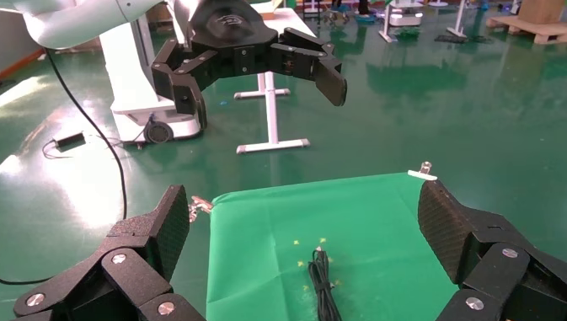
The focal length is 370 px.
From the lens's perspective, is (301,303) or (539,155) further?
(539,155)

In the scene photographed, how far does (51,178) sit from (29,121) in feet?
3.046

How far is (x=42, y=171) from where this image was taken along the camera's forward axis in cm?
211.6

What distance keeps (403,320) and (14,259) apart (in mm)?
1629

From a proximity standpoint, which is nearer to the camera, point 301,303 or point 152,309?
point 152,309

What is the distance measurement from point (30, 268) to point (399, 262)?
149.5 centimetres

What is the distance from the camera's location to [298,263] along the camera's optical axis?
749mm

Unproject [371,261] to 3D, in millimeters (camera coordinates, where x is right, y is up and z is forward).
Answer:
(182, -208, 750)

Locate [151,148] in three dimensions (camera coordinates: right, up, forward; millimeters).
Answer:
(-817, 72, 2260)

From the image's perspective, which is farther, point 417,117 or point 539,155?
point 417,117

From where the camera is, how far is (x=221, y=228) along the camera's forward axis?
84.1 cm

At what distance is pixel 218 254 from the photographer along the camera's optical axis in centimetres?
77.6

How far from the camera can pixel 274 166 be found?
206.4 cm

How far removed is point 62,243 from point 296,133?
1.422 meters

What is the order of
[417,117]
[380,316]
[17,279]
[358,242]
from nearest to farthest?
[380,316] < [358,242] < [17,279] < [417,117]

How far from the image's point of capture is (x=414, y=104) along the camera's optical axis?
8.858 feet

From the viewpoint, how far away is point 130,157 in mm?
2183

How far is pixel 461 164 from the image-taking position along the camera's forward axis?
6.651ft

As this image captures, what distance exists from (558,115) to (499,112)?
0.385 meters

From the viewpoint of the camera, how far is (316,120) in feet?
8.287

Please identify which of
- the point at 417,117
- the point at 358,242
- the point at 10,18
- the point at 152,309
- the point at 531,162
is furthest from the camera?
the point at 10,18

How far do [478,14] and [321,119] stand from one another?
376.9 cm

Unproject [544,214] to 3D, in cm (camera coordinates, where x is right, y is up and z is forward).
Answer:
(119.1, -24.7, 166.6)
